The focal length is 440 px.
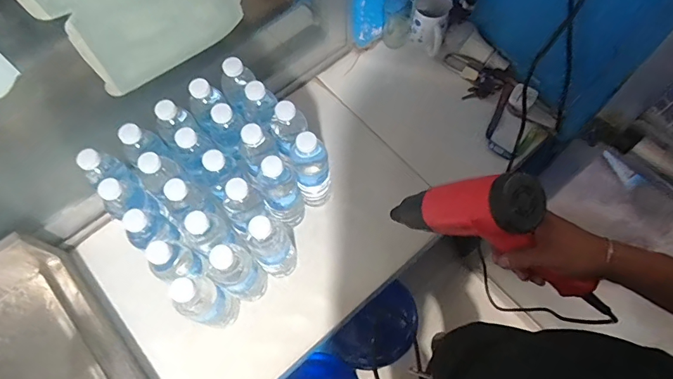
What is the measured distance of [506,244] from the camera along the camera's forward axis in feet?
1.77

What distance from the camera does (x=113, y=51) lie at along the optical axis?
608 mm

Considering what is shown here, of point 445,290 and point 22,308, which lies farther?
point 445,290

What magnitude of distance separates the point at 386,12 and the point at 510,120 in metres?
0.35

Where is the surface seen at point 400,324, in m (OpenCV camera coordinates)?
(0.178, 0.379, 1.225)

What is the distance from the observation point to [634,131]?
0.70 metres

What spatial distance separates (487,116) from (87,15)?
2.380ft

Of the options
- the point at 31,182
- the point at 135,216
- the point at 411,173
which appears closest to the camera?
the point at 135,216

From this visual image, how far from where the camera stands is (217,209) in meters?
0.70

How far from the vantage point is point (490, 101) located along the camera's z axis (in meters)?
0.92

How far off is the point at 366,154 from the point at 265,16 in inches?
19.77

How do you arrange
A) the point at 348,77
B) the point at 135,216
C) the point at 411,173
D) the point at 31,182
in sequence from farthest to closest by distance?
the point at 348,77 > the point at 411,173 > the point at 31,182 > the point at 135,216

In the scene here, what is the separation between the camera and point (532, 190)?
500 millimetres

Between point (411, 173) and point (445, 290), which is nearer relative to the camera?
point (411, 173)

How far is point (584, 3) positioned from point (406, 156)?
38.4 cm

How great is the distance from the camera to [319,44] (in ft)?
2.97

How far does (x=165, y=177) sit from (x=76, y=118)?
0.15 metres

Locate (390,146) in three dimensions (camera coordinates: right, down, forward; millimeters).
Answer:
(109, -87, 888)

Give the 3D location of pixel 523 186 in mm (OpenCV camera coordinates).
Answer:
(212, -4, 495)

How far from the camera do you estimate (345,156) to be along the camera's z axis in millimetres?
866

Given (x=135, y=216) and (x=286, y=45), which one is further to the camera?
(x=286, y=45)

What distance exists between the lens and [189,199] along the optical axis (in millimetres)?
692

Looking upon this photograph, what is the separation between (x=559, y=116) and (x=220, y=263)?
71.4cm
